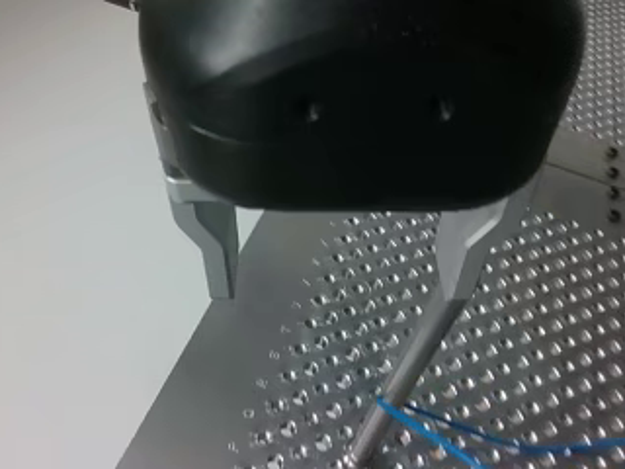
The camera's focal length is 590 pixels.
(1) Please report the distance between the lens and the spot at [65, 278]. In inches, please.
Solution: Its depth is about 14.4 inches.
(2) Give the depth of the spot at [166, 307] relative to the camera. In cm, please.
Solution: Close to 36.1 centimetres.
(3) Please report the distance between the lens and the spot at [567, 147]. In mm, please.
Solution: The camera is 545 millimetres from the spot at [567, 147].
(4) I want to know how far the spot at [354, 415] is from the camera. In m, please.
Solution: Maybe 0.329 metres.
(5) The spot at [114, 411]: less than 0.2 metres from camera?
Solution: No.
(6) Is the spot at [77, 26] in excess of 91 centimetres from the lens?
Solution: No.
